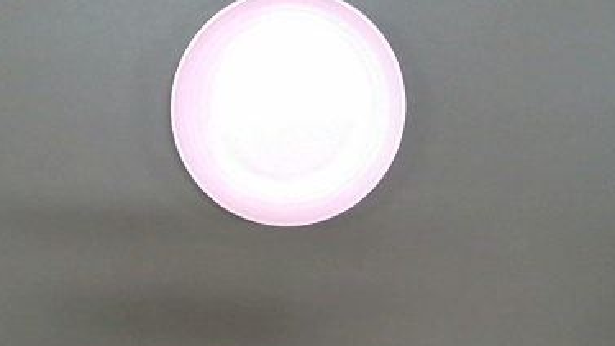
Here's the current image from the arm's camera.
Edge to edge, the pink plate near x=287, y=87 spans 19.7 cm.
